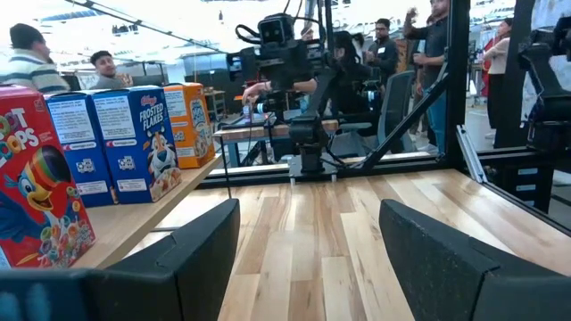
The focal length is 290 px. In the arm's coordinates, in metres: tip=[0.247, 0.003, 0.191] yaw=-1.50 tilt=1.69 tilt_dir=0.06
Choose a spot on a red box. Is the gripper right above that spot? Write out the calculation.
Red box: at (46, 230)
Where the gripper would land: below the image
Offset right in the image ≈ -0.176 m
Offset up in the image ≈ 0.074 m
Image right, in the arm's axes = (cos(yaw), sin(yaw)) = (cos(-1.50), sin(-1.50)) = (0.071, -0.997)
Image up, in the arm's axes = (-sin(yaw), cos(yaw)) = (0.997, 0.071)
Move = offset right * image right + offset up * image up = -0.176 * (0.071, -0.997) + 0.074 * (0.997, 0.071) = (0.061, 0.181) m
New position = tip + move = (0.247, 0.003) + (0.061, 0.181) = (0.308, 0.184) m
Length of the move = sqrt(0.061^2 + 0.181^2) = 0.191 m
Lined up (within 0.02 m)? 0.191 >= 0.02, so no
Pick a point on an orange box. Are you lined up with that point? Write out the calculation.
Orange box: at (183, 94)
Where the gripper would land: below the image
Offset right in the image ≈ -0.142 m
Offset up in the image ≈ 0.285 m
Image right, in the arm's axes = (cos(yaw), sin(yaw)) = (cos(-1.50), sin(-1.50)) = (0.071, -0.997)
Image up, in the arm's axes = (-sin(yaw), cos(yaw)) = (0.997, 0.071)
Move = offset right * image right + offset up * image up = -0.142 * (0.071, -0.997) + 0.285 * (0.997, 0.071) = (0.274, 0.162) m
New position = tip + move = (0.247, 0.003) + (0.274, 0.162) = (0.521, 0.165) m
Length of the move = sqrt(0.274^2 + 0.162^2) = 0.318 m
Lined up (within 0.02 m)? 0.318 >= 0.02, so no
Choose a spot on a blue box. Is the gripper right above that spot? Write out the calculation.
Blue box: at (134, 120)
Where the gripper would land: below the image
Offset right in the image ≈ -0.164 m
Offset up in the image ≈ 0.191 m
Image right, in the arm's axes = (cos(yaw), sin(yaw)) = (cos(-1.50), sin(-1.50)) = (0.071, -0.997)
Image up, in the arm's axes = (-sin(yaw), cos(yaw)) = (0.997, 0.071)
Move = offset right * image right + offset up * image up = -0.164 * (0.071, -0.997) + 0.191 * (0.997, 0.071) = (0.179, 0.177) m
New position = tip + move = (0.247, 0.003) + (0.179, 0.177) = (0.426, 0.180) m
Length of the move = sqrt(0.179^2 + 0.177^2) = 0.252 m
Lined up (within 0.02 m)? 0.252 >= 0.02, so no
